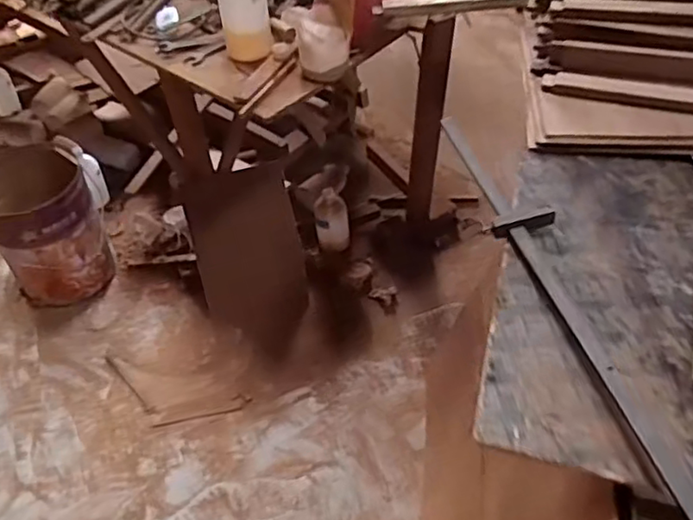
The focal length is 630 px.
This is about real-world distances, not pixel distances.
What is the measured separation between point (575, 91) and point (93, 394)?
4.254 ft

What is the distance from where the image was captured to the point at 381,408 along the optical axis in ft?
5.003

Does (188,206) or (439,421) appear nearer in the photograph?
(439,421)

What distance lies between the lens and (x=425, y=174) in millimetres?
1768

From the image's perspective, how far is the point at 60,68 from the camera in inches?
99.80

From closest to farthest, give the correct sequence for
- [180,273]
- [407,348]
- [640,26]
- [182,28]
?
1. [640,26]
2. [182,28]
3. [407,348]
4. [180,273]

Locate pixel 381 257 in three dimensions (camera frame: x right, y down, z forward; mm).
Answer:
(99, -6, 1795)

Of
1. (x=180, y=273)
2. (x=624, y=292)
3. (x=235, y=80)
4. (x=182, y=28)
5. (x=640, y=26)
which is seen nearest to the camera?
(x=624, y=292)

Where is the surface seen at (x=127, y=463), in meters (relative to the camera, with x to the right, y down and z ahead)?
(-0.509, 0.472, 1.450)

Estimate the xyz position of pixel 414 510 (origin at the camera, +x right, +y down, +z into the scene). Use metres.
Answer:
(0.145, 0.534, 1.358)

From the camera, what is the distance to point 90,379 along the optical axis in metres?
1.604

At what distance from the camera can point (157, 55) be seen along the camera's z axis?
4.362 ft

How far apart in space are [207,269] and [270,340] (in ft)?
0.842

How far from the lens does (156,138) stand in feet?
5.542

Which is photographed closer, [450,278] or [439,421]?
[439,421]

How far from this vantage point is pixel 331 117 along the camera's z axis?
2.040 m

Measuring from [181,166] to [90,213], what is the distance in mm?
274

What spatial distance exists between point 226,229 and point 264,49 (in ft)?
1.864

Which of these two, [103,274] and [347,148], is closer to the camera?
[103,274]

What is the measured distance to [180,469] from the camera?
1439 millimetres

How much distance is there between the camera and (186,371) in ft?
5.323

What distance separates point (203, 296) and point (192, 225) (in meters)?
0.206

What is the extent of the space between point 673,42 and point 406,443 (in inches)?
37.97
